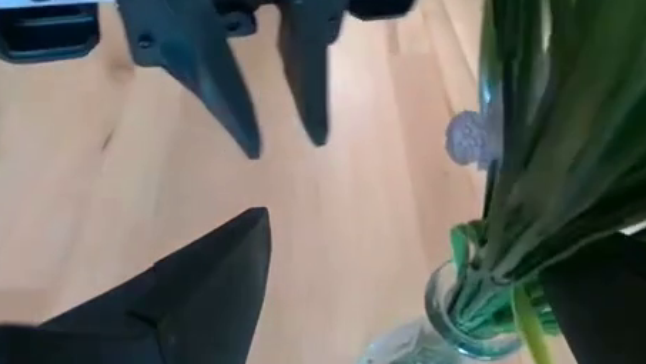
Operator: checking depth order, the spot at [536, 209] or the spot at [86, 124] nearer the camera?
Robot: the spot at [536, 209]
Operator: Distance from camera: which is greater, the spot at [298, 349] or the spot at [109, 134]?
Robot: the spot at [109, 134]
Operator: Is the spot at [223, 197] farther from the camera than the spot at [36, 301], or is it the other way around?
Robot: the spot at [223, 197]
Operator: Need depth of the spot at [188, 106] from the camera. (in mm) Roughly is fine.
Robot: approximately 405 millimetres
Operator: What distance separates the spot at [86, 124] from the spot at [188, 106]? (in mm) Roughly is fine.
Robot: approximately 82 millimetres
